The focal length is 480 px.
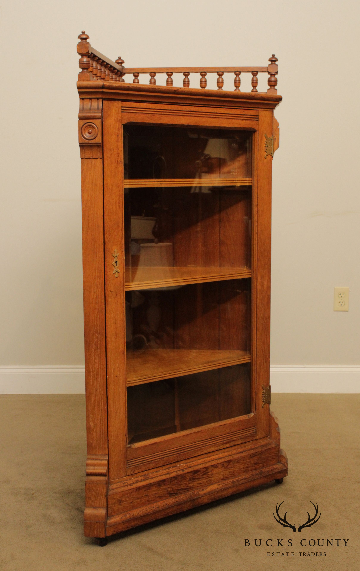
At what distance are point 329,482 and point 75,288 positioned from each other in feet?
4.62

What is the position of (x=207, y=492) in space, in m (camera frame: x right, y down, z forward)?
(0.08, 0.62, 1.42)

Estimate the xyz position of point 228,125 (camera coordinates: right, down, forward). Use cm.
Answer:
(14, -47, 138)

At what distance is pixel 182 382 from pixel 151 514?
0.38m

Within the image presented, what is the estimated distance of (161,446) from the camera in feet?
4.55

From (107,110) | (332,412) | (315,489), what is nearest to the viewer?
(107,110)

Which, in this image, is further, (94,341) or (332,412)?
(332,412)

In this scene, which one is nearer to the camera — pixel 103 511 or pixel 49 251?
pixel 103 511

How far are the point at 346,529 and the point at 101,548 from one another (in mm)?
672

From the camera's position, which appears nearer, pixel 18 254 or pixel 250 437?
pixel 250 437

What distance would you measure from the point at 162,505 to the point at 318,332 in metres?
1.33

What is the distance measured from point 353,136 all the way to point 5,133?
1.64 meters

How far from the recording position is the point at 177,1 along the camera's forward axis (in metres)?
2.15

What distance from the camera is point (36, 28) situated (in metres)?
2.16

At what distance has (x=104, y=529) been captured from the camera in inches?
49.6

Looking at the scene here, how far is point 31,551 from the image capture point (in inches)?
48.9

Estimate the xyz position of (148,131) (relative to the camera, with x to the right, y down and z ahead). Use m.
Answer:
(-0.09, -0.42, 1.31)

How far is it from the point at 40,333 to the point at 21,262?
36 centimetres

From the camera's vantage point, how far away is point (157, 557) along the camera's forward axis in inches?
48.1

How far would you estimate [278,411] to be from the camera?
2.16 metres

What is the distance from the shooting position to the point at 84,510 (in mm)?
1391

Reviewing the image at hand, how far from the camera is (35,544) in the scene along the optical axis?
127 centimetres

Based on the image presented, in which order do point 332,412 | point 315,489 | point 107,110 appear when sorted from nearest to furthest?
1. point 107,110
2. point 315,489
3. point 332,412
